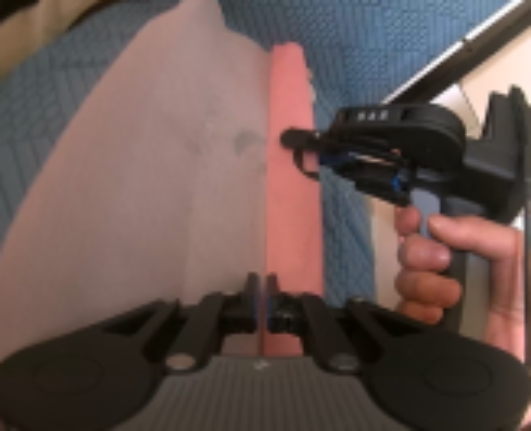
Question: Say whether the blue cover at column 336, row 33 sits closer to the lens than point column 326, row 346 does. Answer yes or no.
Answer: no

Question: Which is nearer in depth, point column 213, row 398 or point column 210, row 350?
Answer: point column 213, row 398

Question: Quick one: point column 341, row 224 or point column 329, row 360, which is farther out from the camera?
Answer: point column 341, row 224

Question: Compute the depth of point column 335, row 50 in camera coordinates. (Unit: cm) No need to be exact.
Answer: 35

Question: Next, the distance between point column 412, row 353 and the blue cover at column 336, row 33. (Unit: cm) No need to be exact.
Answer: 41

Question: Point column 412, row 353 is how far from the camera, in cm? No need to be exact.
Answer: 6

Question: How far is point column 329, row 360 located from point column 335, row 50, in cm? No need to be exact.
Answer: 41

